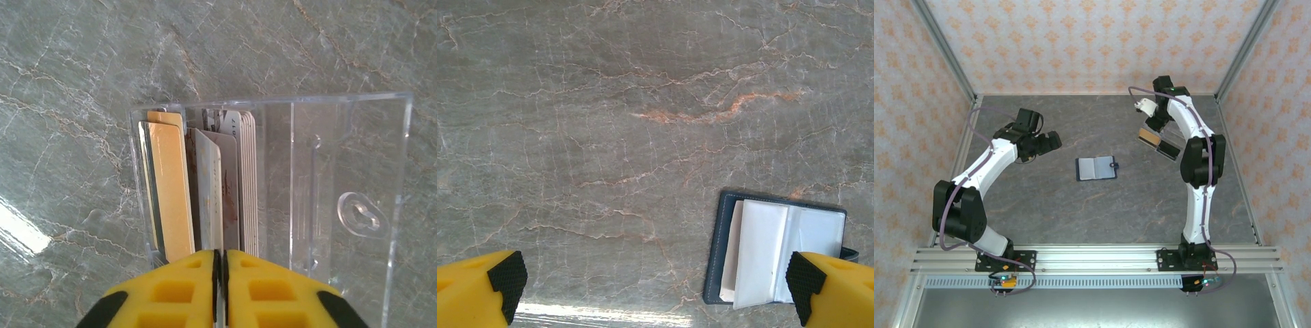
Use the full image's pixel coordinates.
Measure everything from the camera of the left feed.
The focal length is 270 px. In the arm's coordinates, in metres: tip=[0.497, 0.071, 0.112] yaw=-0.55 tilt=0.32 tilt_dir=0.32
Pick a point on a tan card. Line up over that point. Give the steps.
Tan card: pixel (171, 183)
Going straight down, the gripper lands at: (208, 225)
Gap right in the image ≈ -0.016 m
Gap up in the image ≈ 0.014 m
Image right, in the arm's axes = (cos(yaw), sin(yaw)) = (cos(-0.55), sin(-0.55)) = (0.853, -0.523)
Image up, in the arm's axes = (-sin(yaw), cos(yaw)) = (0.523, 0.853)
Move = gap right * image right + gap up * image up = -0.016 * (0.853, -0.523) + 0.014 * (0.523, 0.853) = (-0.006, 0.020) m
Target = tip + move = (0.497, 0.071) + (-0.006, 0.020) = (0.491, 0.091) m
Length of the move = sqrt((-0.006)^2 + 0.020^2) = 0.021 m
Lined up before the move (within 0.02 m)? 0.021 >= 0.02, so no
